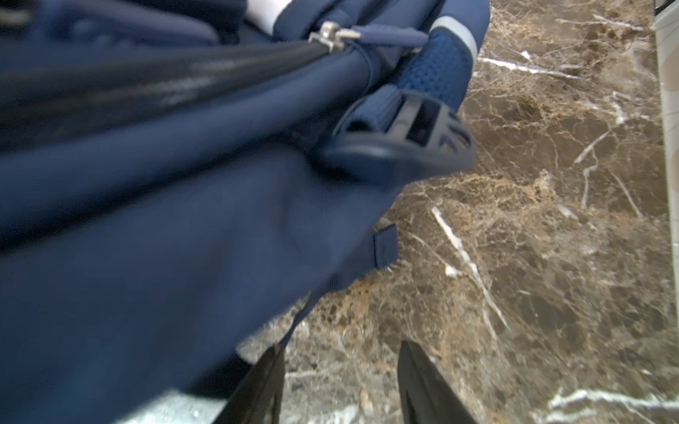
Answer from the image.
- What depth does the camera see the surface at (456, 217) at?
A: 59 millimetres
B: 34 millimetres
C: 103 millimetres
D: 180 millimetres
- D: 180 millimetres
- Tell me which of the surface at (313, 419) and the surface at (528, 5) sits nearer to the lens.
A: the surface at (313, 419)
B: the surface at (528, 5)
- A: the surface at (313, 419)
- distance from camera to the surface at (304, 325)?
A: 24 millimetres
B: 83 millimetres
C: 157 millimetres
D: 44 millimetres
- C: 157 millimetres
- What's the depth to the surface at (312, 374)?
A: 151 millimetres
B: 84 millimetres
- A: 151 millimetres
